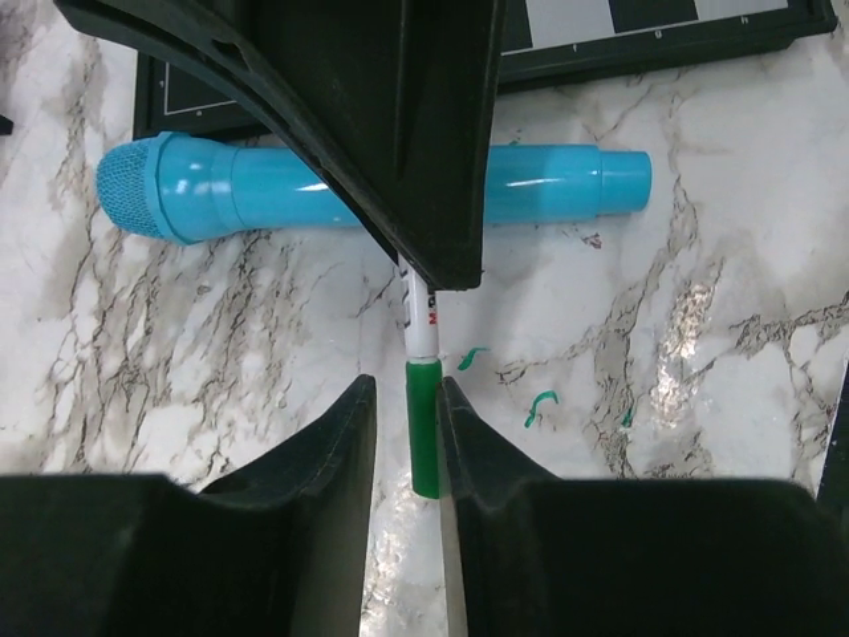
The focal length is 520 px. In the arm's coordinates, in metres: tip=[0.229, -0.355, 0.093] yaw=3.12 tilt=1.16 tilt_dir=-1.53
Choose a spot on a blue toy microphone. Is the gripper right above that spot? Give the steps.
Blue toy microphone: at (181, 189)
Going straight down, the gripper lands at: (408, 392)
Gap right in the image ≈ -0.102 m
Gap up in the image ≈ 0.090 m
Image right, in the arm's axes = (cos(yaw), sin(yaw)) = (cos(3.12), sin(3.12)) = (-1.000, 0.022)
Image up, in the arm's axes = (-sin(yaw), cos(yaw)) = (-0.022, -1.000)
Move = gap right × image right + gap up × image up = -0.102 × (-1.000, 0.022) + 0.090 × (-0.022, -1.000) = (0.100, -0.092) m
Target = tip + move = (0.229, -0.355) + (0.100, -0.092) = (0.329, -0.447) m
Distance to move = √(0.100² + (-0.092)²) = 0.136 m
Lined up (within 0.02 m)? 0.136 ≥ 0.02, so no
